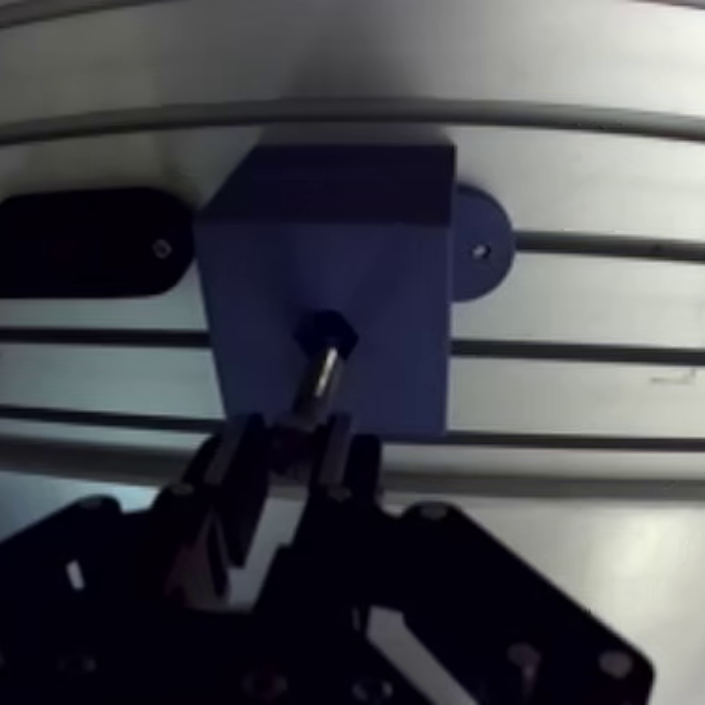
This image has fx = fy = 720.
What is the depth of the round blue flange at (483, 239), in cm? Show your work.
Real span ≈ 3.8 cm
Endpoints: (483, 192), (483, 293)
Span in pixels = 293 − 192 = 101 px
Depth = focal length × real span ÷ span in pixels = 720 × 3.8 ÷ 101 = 27.1 cm
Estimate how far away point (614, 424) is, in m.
0.318
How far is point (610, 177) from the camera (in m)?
0.251
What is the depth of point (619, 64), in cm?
22.5
